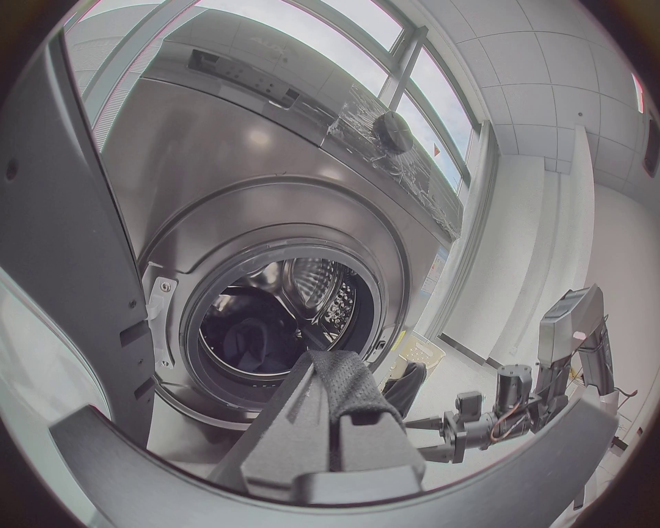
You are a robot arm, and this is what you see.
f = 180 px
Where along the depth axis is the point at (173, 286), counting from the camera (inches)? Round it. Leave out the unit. 6
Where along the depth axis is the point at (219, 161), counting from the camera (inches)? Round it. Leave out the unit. 5
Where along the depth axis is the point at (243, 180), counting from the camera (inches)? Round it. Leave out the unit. 6
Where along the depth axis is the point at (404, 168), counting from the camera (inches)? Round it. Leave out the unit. 9
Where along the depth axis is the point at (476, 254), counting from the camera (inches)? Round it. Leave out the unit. 73
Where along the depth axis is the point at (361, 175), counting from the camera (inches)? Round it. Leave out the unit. 8
